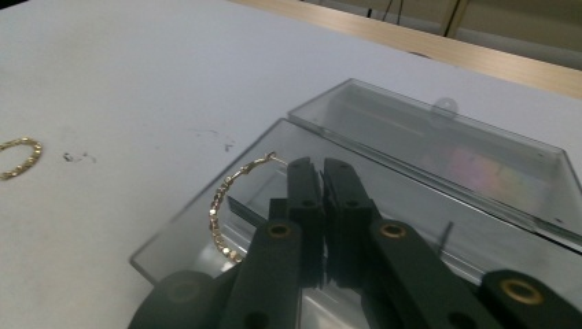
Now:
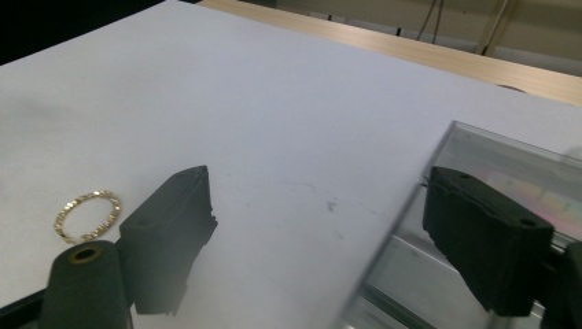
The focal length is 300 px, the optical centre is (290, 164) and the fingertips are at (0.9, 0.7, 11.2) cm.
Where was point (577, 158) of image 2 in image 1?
[442, 107]
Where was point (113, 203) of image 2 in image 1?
[35, 148]
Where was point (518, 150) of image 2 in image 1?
[399, 101]
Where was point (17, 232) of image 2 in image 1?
out of view
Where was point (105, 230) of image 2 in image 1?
[24, 169]
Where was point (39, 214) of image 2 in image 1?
out of view
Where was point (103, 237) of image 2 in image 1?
[22, 175]
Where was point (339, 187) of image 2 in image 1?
[239, 132]
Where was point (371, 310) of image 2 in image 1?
[239, 222]
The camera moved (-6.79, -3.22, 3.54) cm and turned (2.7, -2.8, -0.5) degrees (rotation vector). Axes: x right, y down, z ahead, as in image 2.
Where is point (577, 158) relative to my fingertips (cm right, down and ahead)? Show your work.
Same point in image 1: (442, 107)
Lens distortion: small
Without the rotation = (442, 107) rotated by (-2.7, 2.8, 0.5) degrees = (460, 122)
Shift in x = 460 - 577 = -117 px
Pixels from centre = 460 - 290 = 170 px
Depth = (focal length × move right - pixels from centre × move ahead) / shift = (300 × (-6.79) - 170 × 3.54) / (-117) = (-2037 - 601.8) / (-117) = -2638.8 / (-117) = 22.6 cm
Right of the camera ≈ 21.8 cm
Down from the camera ≈ -0.4 cm
Offset = (right, down, depth) - fingertips = (21.8, -0.4, 22.6) - (0.9, 0.7, 11.2) = (20.9, -1.1, 11.4) cm
If I closed now, would that point be between the fingertips? no
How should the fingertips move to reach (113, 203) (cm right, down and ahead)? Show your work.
Same point in image 1: (35, 148)
Lens distortion: small
Without the rotation = (35, 148) rotated by (-2.7, 2.8, 0.5) degrees = (60, 160)
Shift in x = 60 - 113 = -53 px
Pixels from centre = 60 - 290 = -230 px
Depth = (focal length × move right - pixels from centre × move ahead) / shift = (300 × (-6.79) - (-230) × 3.54) / (-53) = (-2037 - (-814.2)) / (-53) = -1222.8 / (-53) = 23.1 cm
Right of the camera = (x - centre x) × depth / focal length = (113 - 290) × 23.1 / 300 = -13.6 cm
Down from the camera = (y - centre y) × depth / focal length = (203 - 164) × 23.1 / 300 = 3.0 cm
Offset = (right, down, depth) - fingertips = (-13.6, 3.0, 23.1) - (0.9, 0.7, 11.2) = (-14.5, 2.3, 11.9) cm
If I closed now, would that point be between the fingertips? no
